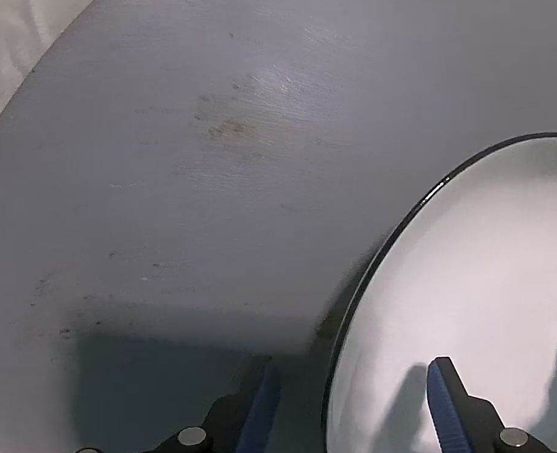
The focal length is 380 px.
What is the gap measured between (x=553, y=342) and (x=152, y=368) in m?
0.163

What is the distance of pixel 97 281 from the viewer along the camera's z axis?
0.121 m

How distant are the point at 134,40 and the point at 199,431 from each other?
0.129 meters

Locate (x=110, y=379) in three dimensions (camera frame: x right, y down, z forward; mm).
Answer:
(-65, 53, 121)

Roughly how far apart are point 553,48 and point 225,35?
0.488 feet

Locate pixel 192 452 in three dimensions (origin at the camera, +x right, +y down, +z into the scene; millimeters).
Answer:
(-22, 49, 72)

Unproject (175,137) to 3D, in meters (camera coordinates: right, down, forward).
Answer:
(-0.036, -0.030, 0.122)

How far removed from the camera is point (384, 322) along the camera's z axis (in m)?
0.111

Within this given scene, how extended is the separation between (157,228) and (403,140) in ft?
0.296

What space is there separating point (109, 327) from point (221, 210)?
0.058 m

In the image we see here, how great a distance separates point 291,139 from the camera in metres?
0.125

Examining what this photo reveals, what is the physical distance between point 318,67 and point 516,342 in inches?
5.12

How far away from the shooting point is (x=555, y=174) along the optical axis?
0.108 meters

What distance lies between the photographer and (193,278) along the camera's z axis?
0.123m

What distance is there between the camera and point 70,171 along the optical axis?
0.120 metres

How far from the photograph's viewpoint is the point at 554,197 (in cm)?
11.2

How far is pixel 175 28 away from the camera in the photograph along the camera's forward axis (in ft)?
0.400

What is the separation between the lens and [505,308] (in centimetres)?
12.0
